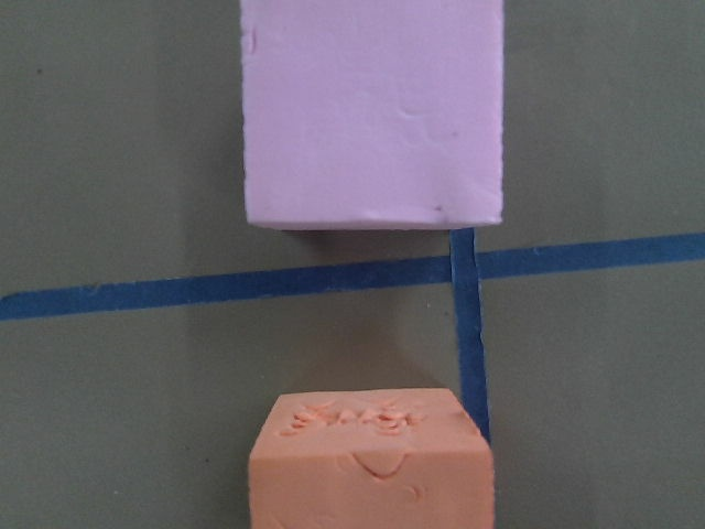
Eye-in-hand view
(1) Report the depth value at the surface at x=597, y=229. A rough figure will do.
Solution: 18 centimeters.
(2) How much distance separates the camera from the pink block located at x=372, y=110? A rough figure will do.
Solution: 12 centimeters.
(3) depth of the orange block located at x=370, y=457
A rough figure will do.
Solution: 12 centimeters.
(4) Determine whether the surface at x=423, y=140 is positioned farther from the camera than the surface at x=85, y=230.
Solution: Nope.
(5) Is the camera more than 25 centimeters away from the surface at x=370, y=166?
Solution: Nope.
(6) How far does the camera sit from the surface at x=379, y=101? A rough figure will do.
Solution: 12 centimeters.
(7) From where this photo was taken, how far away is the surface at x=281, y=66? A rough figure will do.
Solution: 12 centimeters.
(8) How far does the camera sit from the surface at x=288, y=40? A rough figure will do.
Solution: 12 centimeters.
